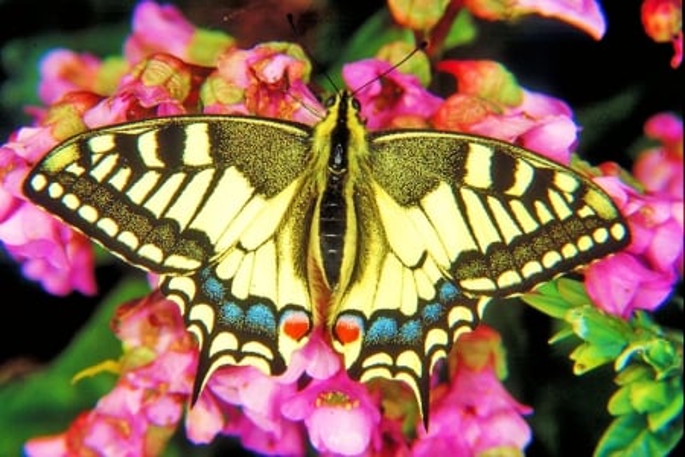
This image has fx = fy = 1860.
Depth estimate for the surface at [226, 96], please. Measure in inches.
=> 9.3 inches.
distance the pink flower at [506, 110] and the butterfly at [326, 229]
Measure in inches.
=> Close to 1.3 inches.
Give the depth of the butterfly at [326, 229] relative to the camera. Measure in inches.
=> The butterfly at [326, 229] sits about 9.2 inches away.
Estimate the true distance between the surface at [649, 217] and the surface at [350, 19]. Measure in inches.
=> I get 2.5 inches.
